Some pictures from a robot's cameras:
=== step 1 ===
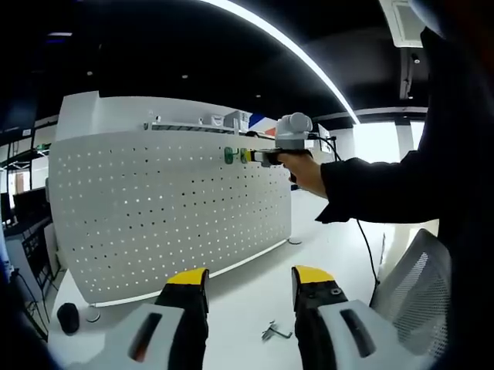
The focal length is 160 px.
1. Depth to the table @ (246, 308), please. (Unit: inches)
Close to 10.7 inches.
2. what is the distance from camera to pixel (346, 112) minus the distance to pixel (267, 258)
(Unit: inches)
Pixel (346, 112) sits 133.9 inches further back.
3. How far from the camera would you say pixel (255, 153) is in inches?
Maybe 14.5 inches.
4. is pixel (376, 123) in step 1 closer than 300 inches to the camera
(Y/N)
Y
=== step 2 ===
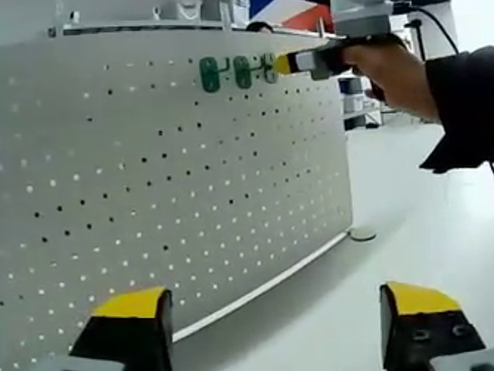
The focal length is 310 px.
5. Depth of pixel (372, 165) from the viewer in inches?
About 40.8 inches from the camera.
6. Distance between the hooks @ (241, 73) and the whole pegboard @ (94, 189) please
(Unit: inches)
Estimated: 9.1 inches.
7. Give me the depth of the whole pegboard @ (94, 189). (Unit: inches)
11.5 inches.
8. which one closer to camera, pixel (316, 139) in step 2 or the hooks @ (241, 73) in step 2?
It looks like the hooks @ (241, 73) in step 2 is nearer.
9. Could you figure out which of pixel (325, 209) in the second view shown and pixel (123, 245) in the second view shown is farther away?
Pixel (325, 209) in the second view shown is further away.
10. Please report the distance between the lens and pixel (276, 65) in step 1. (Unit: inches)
Approximately 86.4 inches.
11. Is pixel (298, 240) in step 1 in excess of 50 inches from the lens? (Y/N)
N
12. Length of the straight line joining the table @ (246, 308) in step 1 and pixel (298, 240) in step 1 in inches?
Around 14.9 inches.
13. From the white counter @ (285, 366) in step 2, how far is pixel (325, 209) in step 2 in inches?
Just about 11.7 inches.
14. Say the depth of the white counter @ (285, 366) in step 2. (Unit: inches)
Somewhere near 11.7 inches.
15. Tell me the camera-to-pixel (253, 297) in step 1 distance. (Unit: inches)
It's 12.1 inches away.
